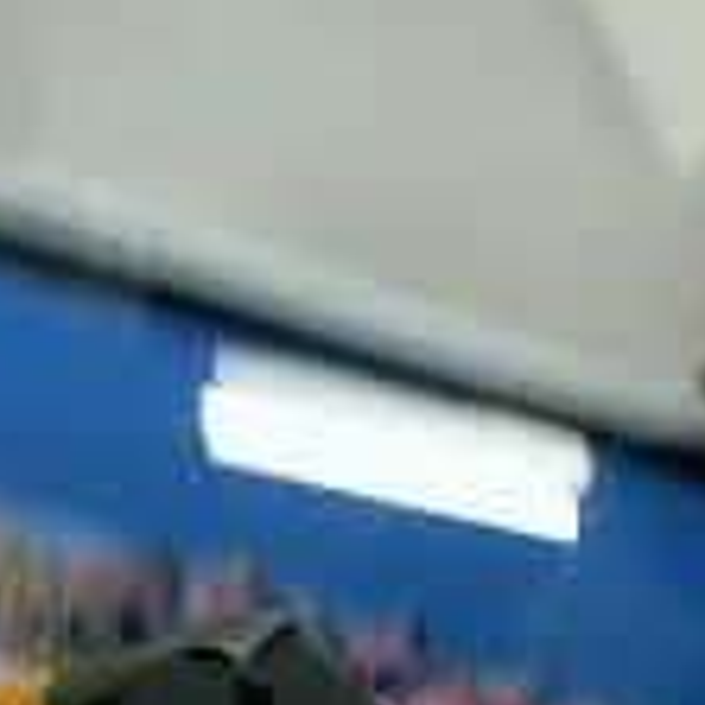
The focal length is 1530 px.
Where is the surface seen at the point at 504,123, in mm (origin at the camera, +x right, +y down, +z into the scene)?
(99, -149, 1011)

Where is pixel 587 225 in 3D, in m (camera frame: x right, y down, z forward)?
(0.163, -0.088, 1.082)

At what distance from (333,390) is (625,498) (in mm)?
248

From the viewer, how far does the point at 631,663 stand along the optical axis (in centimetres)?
101.8

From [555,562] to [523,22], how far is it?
0.360 meters

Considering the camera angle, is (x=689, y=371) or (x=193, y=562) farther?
(x=689, y=371)

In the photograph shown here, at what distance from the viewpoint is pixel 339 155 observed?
1019 millimetres

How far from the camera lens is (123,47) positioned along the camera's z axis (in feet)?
3.090

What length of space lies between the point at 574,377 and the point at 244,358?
302mm

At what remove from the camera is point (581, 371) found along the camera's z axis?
1204 millimetres

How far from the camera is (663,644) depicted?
1049 millimetres

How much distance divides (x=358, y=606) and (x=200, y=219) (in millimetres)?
300

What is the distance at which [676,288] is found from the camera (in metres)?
1.134

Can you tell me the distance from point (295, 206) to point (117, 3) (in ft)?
0.655

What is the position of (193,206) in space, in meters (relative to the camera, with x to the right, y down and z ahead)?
(-0.108, -0.100, 1.037)

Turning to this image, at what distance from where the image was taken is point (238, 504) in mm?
922

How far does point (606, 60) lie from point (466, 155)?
111 mm

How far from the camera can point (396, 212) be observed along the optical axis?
1.062 m

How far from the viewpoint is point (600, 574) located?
3.489 ft
